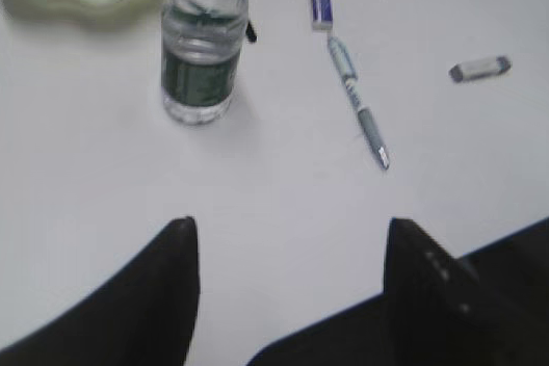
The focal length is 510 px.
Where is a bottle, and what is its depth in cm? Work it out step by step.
Position in the image: (204, 11)
Edges: (164, 5), (247, 22)
Apparent span = sqrt((247 - 164)^2 + (22 - 5)^2) = 85 px
Physical span: about 5.3 cm
Depth = focal length * physical span / apparent span = 510 * 5.3 / 85 = 31.8 cm
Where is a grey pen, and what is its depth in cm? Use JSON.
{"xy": [336, 47], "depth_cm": 48.3}
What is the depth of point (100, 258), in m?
0.339
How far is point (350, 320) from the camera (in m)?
0.348
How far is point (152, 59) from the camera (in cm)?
44.1
